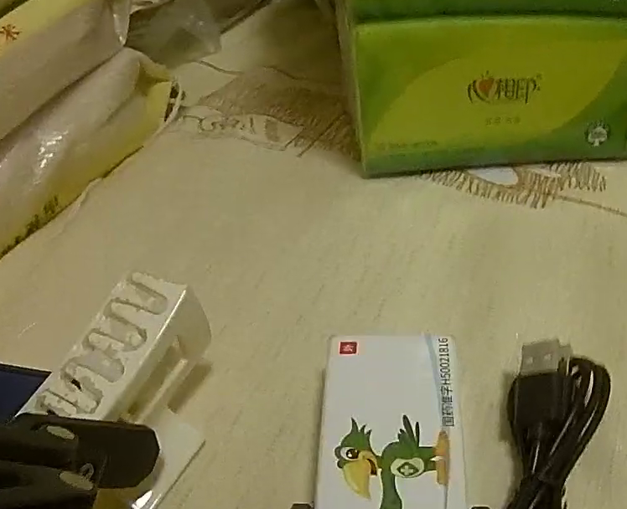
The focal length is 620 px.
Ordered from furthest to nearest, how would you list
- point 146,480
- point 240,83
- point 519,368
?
point 240,83
point 519,368
point 146,480

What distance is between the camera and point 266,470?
186 millimetres

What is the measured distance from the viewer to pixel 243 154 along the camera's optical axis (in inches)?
13.32

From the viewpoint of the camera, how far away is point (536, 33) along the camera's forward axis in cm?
25.5

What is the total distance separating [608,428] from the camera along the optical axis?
179mm

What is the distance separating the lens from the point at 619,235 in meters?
0.252

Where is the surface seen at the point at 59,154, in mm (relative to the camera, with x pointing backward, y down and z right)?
(-320, -58, -138)

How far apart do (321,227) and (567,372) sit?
134 mm

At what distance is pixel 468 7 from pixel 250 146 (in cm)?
14.4

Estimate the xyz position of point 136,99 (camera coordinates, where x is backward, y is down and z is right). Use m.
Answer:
(-0.366, -0.097, -0.108)

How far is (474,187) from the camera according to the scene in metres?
0.289

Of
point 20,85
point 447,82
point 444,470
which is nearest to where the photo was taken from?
point 444,470

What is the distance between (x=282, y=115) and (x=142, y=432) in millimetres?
240

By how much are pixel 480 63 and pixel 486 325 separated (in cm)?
12.0

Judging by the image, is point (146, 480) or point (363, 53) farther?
point (363, 53)

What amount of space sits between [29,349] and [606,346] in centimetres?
22.9

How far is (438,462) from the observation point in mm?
135

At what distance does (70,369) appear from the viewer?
17.4 cm

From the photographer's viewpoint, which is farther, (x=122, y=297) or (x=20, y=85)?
(x=20, y=85)

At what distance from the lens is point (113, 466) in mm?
155

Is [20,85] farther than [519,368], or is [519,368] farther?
[20,85]

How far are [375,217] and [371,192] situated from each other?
0.066 ft

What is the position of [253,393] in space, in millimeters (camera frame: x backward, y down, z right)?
(-211, 47, -21)
